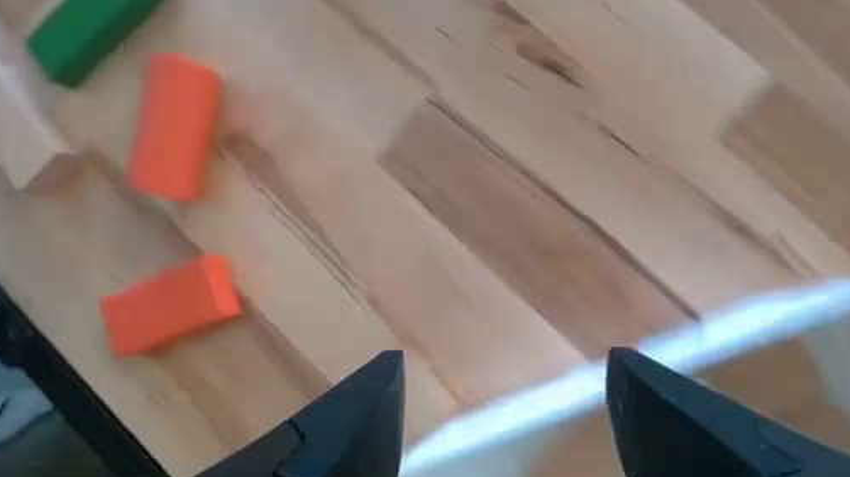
[request] How far left/right must the TCP travel to sit in line with the green block at x=112, y=2?
1) right: 17.5 cm
2) left: 17.5 cm
[reply] 2)
[request] How far in front of the end effector tip, along its axis, is the green block at x=112, y=2?
1) 5.0 cm
2) 9.7 cm
3) 2.6 cm
4) 18.9 cm
[reply] 4)
[request] how far is the green block at x=112, y=2 off the gripper line vertically in the hand cam
1) down: 8.7 cm
2) up: 8.7 cm
[reply] 2)
